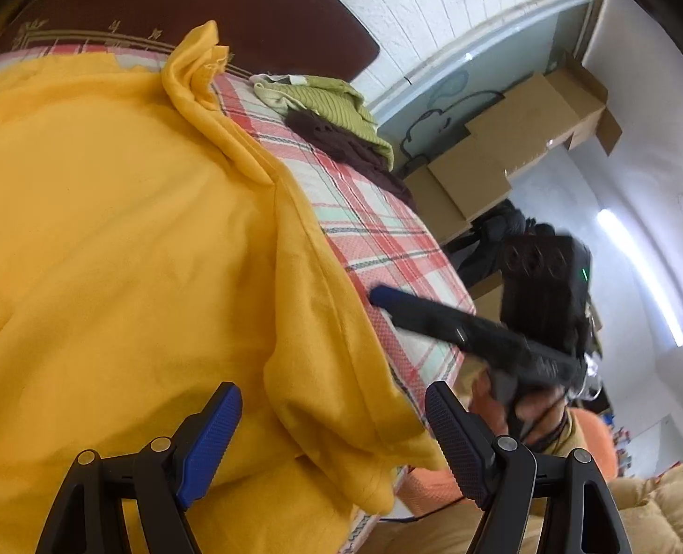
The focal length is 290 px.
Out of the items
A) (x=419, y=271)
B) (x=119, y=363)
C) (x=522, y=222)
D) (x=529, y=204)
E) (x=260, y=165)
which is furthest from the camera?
(x=529, y=204)

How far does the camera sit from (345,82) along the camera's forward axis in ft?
1.80

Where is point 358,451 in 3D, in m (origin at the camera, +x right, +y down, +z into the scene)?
(0.009, 0.088, 0.127)

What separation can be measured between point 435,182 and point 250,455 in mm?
1302

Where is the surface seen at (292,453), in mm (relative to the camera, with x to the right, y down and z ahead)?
(-24, 86, 121)

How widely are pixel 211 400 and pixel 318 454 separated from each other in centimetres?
6.6

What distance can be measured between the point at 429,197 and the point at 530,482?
130.9cm

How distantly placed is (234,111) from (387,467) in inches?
15.66

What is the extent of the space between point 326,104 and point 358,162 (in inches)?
5.08

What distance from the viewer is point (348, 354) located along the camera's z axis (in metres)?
0.14

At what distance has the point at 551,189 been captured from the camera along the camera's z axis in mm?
1914

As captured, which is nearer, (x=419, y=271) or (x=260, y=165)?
(x=260, y=165)

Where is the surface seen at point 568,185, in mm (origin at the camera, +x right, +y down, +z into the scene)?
(1941, -848, 1824)

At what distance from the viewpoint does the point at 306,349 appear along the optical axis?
13.0 centimetres

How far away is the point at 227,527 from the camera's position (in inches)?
3.10

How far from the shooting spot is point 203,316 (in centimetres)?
13.8

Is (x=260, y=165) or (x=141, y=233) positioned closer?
(x=141, y=233)

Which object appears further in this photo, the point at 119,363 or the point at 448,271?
the point at 448,271

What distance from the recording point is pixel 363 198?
470mm

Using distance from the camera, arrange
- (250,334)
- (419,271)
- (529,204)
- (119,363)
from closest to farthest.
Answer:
(119,363)
(250,334)
(419,271)
(529,204)

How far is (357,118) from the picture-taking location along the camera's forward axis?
55.6cm

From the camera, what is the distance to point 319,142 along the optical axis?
1.399 ft

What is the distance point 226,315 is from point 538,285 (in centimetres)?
20.7
